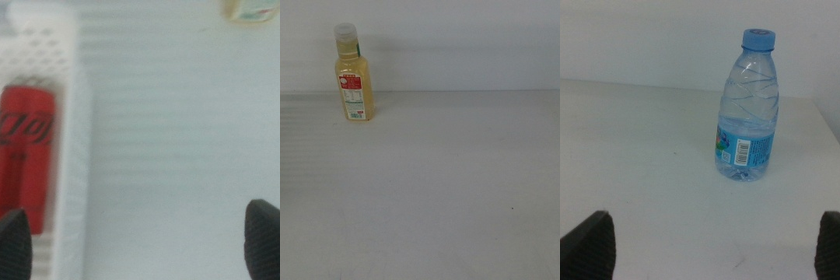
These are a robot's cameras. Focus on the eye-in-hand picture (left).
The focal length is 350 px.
The lateral move that lines the hand up with the slim red can at [25, 163] is 10.0cm left.
Along the camera's viewing axis, the slim red can at [25, 163] is 32.1cm out.
